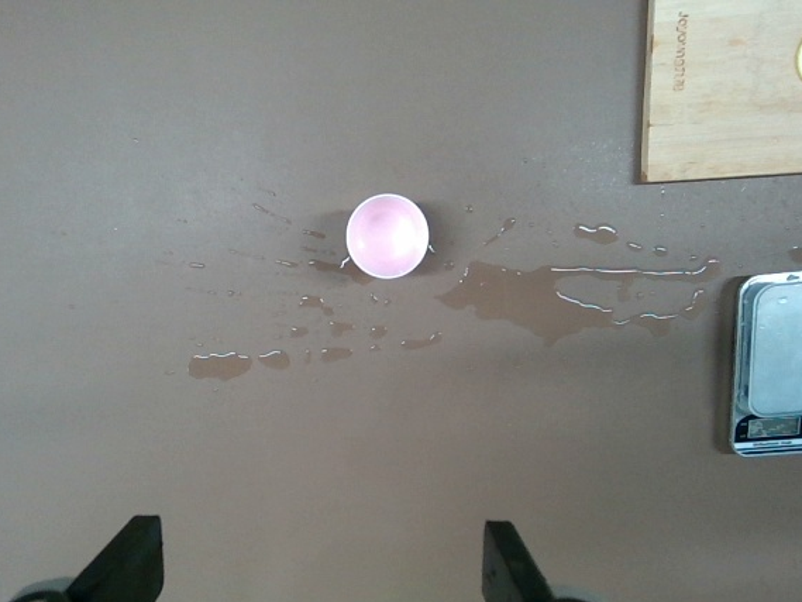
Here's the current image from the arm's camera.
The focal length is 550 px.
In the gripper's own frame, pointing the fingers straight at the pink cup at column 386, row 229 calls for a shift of 3.8 centimeters to the right and 14.2 centimeters up.
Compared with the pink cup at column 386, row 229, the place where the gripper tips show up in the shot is lower.
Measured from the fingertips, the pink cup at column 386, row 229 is 41.1 centimeters away.
